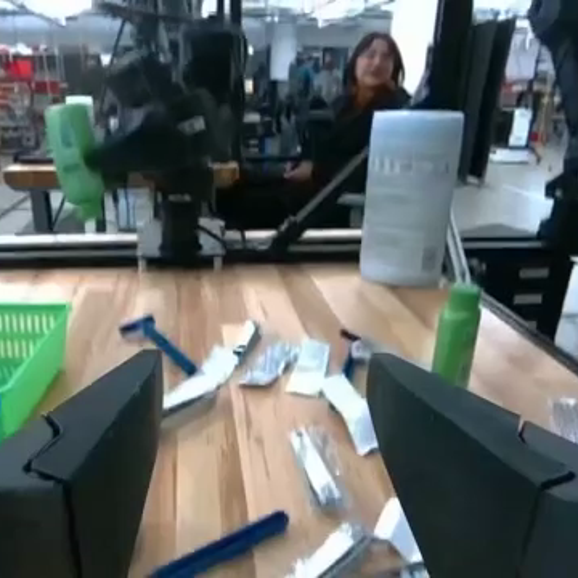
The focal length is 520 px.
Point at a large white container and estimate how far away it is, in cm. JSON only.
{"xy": [415, 135], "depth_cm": 61.3}
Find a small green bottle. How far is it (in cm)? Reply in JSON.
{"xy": [461, 313], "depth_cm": 40.0}
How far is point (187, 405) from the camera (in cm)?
41.2
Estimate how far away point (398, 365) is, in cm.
9.7
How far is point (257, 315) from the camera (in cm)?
58.8
